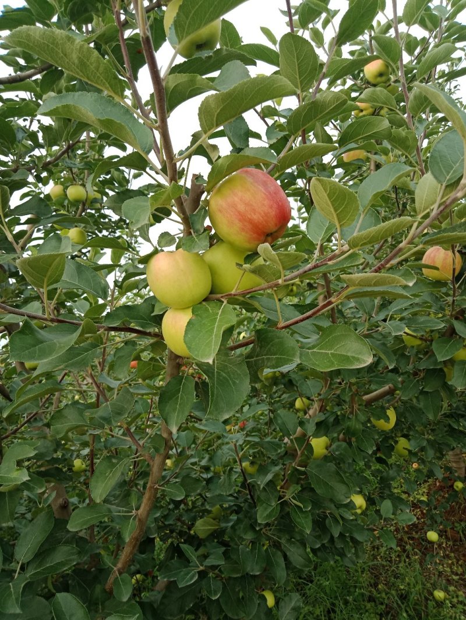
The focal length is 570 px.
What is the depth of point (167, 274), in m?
0.527
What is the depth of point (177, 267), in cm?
52.6
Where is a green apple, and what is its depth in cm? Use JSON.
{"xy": [179, 278], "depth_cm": 52.7}
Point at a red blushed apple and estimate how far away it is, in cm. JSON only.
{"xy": [249, 209], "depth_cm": 50.9}
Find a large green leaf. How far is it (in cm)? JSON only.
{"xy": [69, 56], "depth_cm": 45.3}
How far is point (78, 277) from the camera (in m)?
0.665
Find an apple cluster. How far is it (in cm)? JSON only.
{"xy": [217, 266], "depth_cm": 55.7}
